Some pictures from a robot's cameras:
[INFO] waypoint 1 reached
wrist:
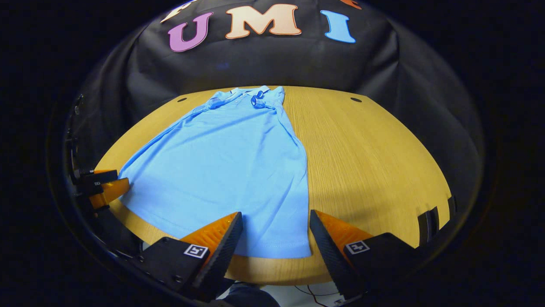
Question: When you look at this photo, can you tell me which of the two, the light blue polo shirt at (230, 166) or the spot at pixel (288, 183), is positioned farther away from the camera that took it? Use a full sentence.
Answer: Between the light blue polo shirt at (230, 166) and the spot at pixel (288, 183), the greater distance from the camera belongs to the light blue polo shirt at (230, 166).

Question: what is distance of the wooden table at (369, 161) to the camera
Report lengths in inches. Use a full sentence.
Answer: In this image, the depth of the wooden table at (369, 161) is roughly 8.4 in.

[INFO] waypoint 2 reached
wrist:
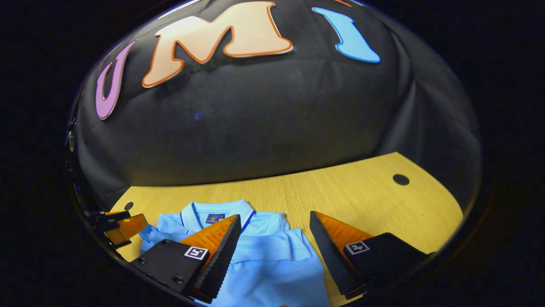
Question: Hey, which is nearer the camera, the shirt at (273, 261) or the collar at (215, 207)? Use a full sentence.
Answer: For the shirt at (273, 261) versus the collar at (215, 207), closer to the camera is the shirt.

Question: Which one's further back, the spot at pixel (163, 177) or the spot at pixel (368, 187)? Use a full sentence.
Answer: Of the two, the spot at pixel (163, 177) and the spot at pixel (368, 187), the farther is the spot at pixel (163, 177).

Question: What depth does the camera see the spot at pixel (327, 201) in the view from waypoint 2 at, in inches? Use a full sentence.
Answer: Relative to the camera, the spot at pixel (327, 201) in the view from waypoint 2 sits at a depth of 10.1 in.

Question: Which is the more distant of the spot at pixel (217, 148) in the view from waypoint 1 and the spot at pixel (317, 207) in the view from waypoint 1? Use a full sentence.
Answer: Of the spot at pixel (217, 148) in the view from waypoint 1 and the spot at pixel (317, 207) in the view from waypoint 1, the one farther from the camera is the spot at pixel (217, 148) in the view from waypoint 1.

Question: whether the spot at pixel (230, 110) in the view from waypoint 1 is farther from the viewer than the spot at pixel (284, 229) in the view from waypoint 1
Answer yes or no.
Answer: yes

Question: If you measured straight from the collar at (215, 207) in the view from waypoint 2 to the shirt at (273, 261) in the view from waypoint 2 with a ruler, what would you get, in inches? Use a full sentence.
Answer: From the collar at (215, 207) in the view from waypoint 2 to the shirt at (273, 261) in the view from waypoint 2 it is 7.3 in.

